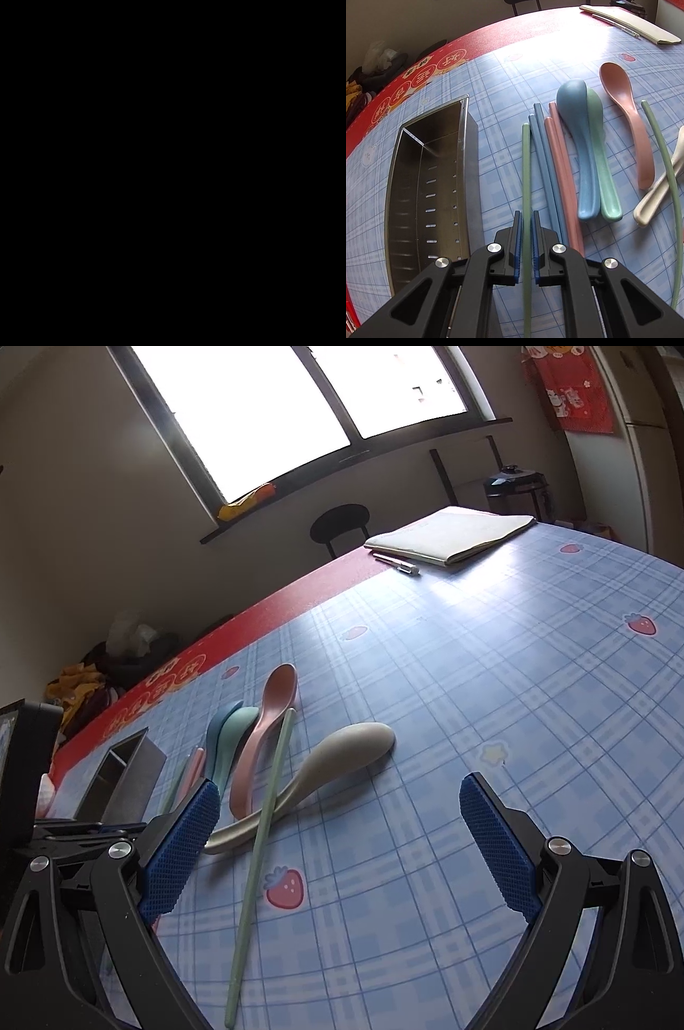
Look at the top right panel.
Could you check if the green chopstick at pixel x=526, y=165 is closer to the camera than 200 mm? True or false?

True

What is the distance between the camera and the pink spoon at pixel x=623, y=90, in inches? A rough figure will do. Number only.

6

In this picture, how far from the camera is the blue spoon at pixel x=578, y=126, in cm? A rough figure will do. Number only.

14

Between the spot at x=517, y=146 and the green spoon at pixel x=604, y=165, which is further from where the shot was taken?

spot at x=517, y=146

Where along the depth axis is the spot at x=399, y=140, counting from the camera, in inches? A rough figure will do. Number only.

6

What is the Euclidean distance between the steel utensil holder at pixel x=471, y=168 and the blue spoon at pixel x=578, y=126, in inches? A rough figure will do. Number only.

4

